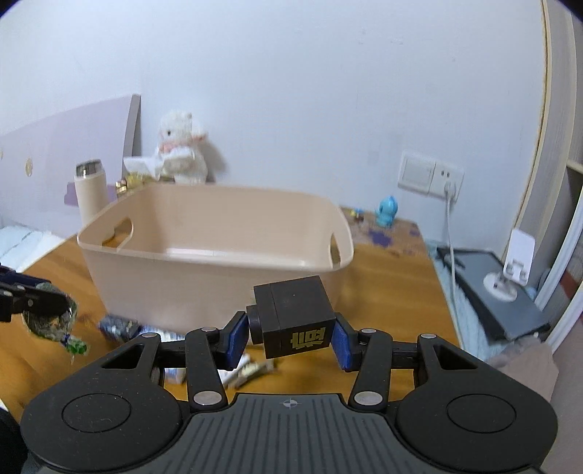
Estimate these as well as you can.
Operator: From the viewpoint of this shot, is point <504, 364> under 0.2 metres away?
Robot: Nope.
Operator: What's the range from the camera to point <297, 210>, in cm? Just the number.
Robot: 40.0
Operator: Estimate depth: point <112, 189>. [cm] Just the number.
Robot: 71.5
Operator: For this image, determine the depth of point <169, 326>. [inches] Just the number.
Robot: 10.4
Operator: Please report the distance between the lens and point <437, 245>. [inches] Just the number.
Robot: 26.4
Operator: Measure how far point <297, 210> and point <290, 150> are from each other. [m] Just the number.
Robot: 0.334
